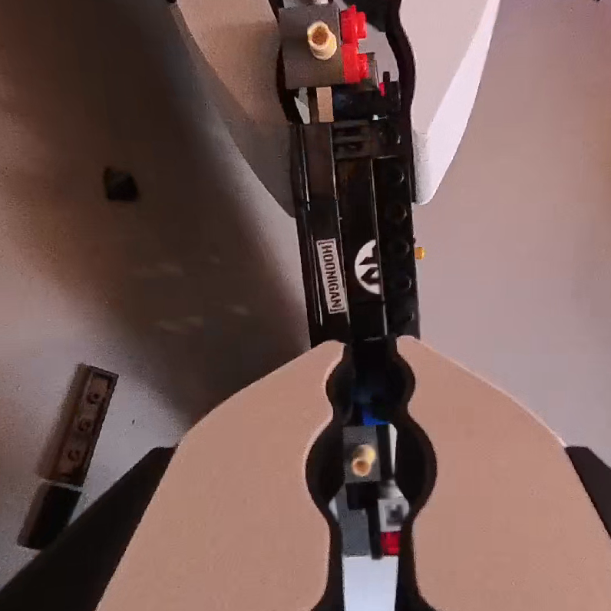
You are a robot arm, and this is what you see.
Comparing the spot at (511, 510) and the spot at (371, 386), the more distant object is the spot at (371, 386).
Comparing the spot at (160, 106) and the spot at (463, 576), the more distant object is the spot at (160, 106).
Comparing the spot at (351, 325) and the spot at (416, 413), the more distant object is the spot at (351, 325).
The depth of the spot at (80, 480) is 16.4 centimetres.
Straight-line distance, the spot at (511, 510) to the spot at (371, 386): 6.6 centimetres.
